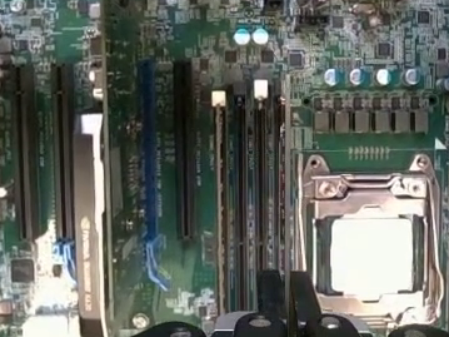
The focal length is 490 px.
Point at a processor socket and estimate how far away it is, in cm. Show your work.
Location: (368, 229)
Edges: (302, 242), (438, 241)
Span in pixels = sqrt((438 - 302)^2 + (242 - 241)^2) = 136 px
True span: about 7.2 cm
Distance = focal length * true span / span in pixels = 490 * 7.2 / 136 = 25.9 cm
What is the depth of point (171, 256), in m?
0.259
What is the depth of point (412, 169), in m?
0.258
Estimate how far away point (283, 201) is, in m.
0.255
